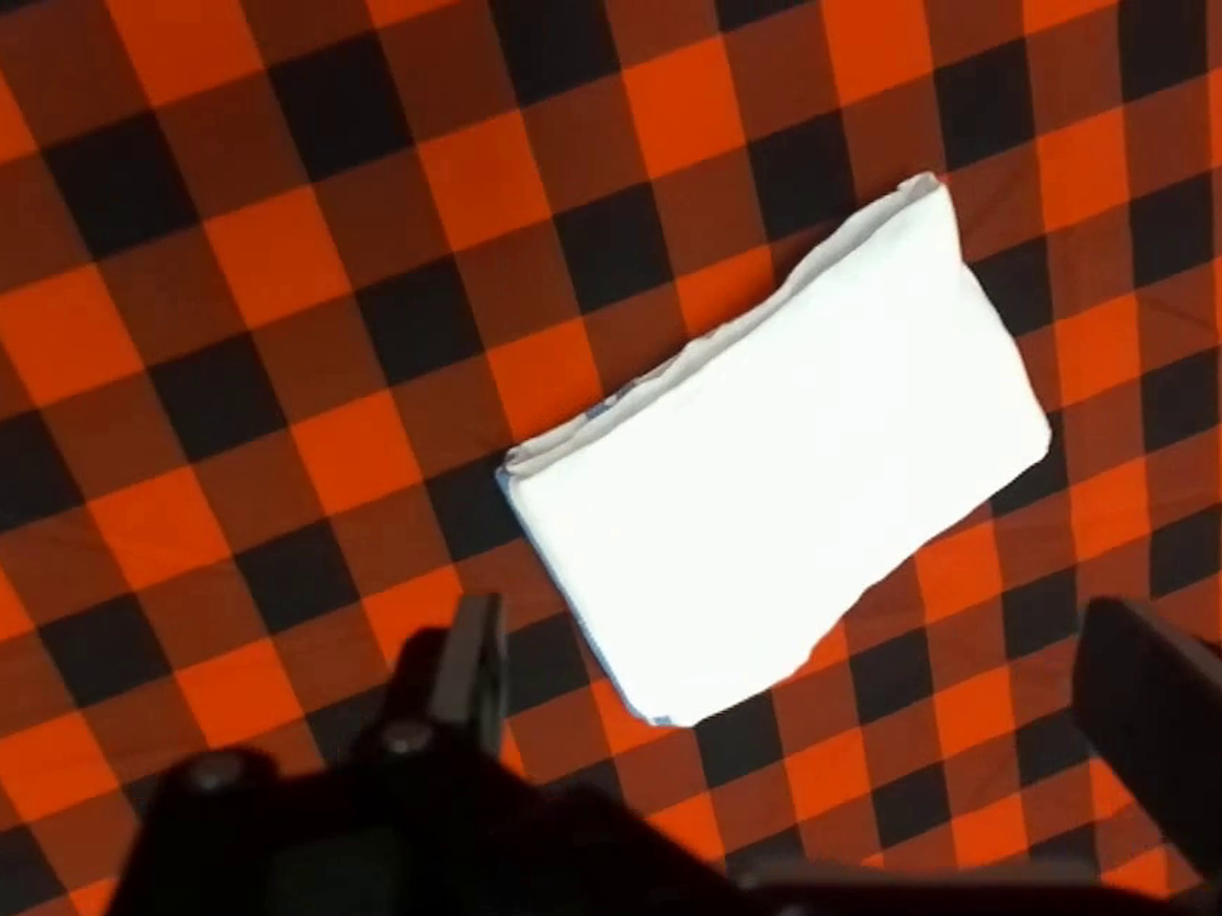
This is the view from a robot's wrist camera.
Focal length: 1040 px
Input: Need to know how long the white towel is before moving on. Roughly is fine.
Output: 22 centimetres
